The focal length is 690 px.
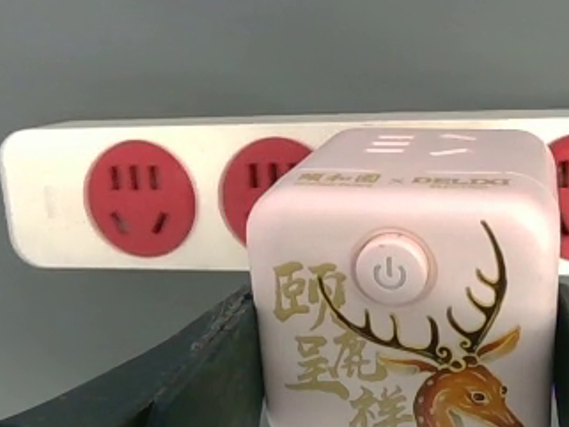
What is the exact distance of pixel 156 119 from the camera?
245 mm

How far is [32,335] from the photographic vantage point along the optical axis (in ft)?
0.919

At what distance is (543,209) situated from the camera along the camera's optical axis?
111 mm

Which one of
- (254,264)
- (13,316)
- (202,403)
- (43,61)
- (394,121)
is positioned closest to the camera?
(202,403)

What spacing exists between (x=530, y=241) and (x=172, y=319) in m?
0.174

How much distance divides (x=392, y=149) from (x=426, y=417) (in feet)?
0.181

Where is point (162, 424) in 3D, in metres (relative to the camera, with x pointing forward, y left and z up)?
(0.089, 0.015, -0.026)

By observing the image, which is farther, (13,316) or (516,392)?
(13,316)

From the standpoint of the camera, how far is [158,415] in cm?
8.8

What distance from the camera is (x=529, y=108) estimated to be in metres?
0.206

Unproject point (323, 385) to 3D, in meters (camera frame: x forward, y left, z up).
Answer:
(0.127, -0.007, -0.031)

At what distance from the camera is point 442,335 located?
11.8cm

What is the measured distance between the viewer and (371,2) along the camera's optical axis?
0.215 meters

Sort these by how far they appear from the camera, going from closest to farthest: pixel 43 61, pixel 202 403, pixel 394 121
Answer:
pixel 202 403 < pixel 394 121 < pixel 43 61

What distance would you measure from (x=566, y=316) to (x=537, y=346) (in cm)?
1.2

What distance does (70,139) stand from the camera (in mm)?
232

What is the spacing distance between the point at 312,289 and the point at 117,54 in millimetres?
151

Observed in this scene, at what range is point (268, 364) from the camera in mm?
132

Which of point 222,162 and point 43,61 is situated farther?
point 43,61

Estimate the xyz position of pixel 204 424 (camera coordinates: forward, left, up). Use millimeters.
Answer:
(105, 11, -31)

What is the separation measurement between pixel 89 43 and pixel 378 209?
0.537 ft

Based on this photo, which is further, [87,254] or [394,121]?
[87,254]

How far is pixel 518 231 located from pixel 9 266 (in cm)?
21.7
